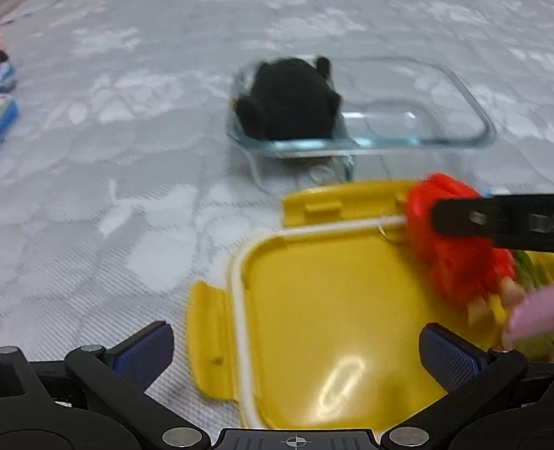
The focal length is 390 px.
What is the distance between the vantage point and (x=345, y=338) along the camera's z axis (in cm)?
19.8

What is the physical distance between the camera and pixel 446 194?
7.90 inches

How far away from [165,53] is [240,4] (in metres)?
0.227

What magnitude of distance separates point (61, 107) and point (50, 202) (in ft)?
0.563

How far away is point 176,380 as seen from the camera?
0.186 m

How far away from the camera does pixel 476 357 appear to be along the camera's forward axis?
9.5cm

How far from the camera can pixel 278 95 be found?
0.270 m

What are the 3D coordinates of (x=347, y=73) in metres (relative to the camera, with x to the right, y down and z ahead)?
(0.077, -0.168, 0.401)

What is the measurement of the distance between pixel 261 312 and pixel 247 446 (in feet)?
0.497

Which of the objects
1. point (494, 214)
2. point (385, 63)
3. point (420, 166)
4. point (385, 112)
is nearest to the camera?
point (494, 214)

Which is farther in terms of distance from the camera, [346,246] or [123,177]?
[123,177]

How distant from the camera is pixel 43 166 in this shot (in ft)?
1.046

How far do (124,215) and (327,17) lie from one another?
459 mm

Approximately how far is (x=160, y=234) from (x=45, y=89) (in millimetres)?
353

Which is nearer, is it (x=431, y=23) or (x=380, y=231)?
(x=380, y=231)

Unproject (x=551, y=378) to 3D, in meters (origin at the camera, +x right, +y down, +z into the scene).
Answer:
(0.070, 0.039, 0.075)

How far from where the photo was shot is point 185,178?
0.951ft

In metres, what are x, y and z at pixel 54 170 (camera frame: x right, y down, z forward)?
(-0.207, -0.051, 0.313)

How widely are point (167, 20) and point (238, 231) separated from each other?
1.617 feet

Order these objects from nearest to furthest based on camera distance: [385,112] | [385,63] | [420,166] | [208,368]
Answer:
[208,368], [420,166], [385,112], [385,63]

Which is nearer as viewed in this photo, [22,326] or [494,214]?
[494,214]

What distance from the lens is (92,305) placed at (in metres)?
0.217

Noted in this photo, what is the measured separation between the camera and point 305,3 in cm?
59.6
